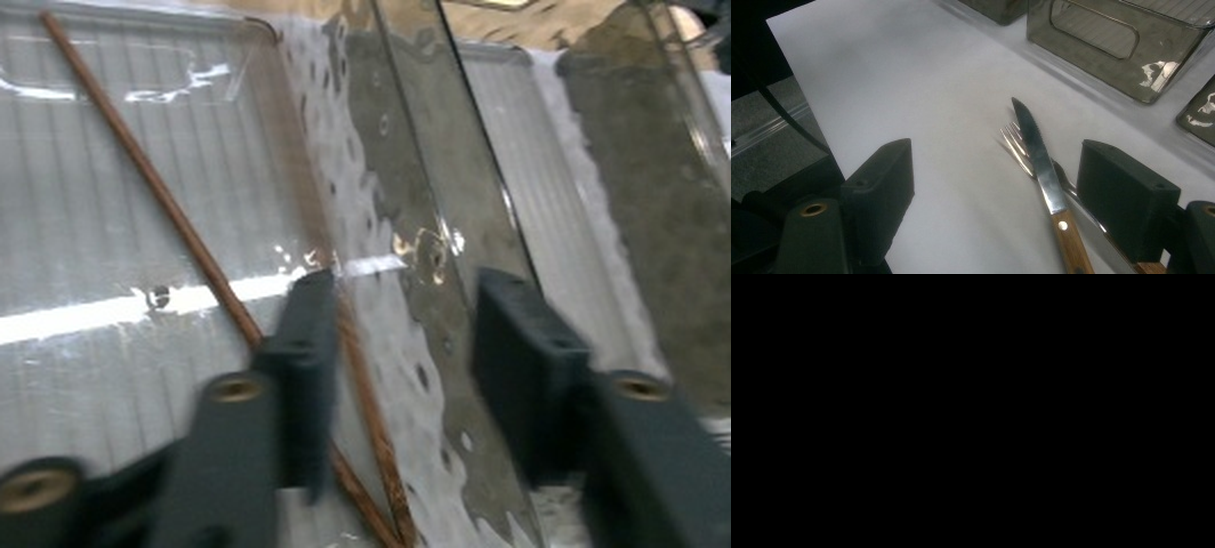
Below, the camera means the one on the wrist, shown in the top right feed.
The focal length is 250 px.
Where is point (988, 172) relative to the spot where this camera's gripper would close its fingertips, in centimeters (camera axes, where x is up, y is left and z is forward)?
(-2.3, -0.4, 8.9)

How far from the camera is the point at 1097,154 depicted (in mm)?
89

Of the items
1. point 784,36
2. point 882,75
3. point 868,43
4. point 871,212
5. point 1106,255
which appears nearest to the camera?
point 871,212

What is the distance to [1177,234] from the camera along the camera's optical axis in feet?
0.209

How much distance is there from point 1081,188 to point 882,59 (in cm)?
27.4

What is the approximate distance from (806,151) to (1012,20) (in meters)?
1.056

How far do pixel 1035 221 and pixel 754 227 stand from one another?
297 mm

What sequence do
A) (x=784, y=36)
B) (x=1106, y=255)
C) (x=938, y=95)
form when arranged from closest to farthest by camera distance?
(x=1106, y=255) → (x=938, y=95) → (x=784, y=36)

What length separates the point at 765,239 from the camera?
255 mm

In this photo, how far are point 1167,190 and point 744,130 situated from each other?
152.9 centimetres

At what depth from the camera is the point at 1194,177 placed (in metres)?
0.181

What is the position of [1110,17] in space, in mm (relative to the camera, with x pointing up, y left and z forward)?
(94, -108, 193)

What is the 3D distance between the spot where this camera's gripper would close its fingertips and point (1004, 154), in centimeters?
9.8

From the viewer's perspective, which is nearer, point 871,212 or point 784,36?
point 871,212

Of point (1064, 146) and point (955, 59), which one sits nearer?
point (1064, 146)

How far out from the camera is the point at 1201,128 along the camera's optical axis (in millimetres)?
189

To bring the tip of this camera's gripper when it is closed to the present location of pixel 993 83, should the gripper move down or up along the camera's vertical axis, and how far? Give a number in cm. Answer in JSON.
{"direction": "up", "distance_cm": 6.1}

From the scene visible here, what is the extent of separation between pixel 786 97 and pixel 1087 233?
144.2cm

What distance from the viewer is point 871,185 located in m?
0.065

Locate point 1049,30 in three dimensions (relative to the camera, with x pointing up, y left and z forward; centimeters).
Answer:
(10.8, -7.8, 25.0)

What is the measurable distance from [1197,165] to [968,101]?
0.192 m

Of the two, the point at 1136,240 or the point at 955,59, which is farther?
the point at 955,59

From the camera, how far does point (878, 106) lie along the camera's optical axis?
0.254 m

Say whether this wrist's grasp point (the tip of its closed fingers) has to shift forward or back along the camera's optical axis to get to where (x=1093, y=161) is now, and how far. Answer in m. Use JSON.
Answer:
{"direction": "back", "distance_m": 0.021}

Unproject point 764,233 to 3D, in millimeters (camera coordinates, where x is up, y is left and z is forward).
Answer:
(-102, 220, 261)

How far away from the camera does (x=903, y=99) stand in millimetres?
256

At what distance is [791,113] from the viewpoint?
1134 mm
